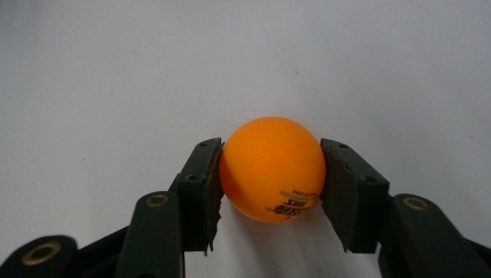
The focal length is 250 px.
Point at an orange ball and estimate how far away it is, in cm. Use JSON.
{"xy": [271, 170], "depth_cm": 7.6}
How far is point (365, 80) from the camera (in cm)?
13.1
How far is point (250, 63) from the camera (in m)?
0.146
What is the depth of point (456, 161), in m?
0.110
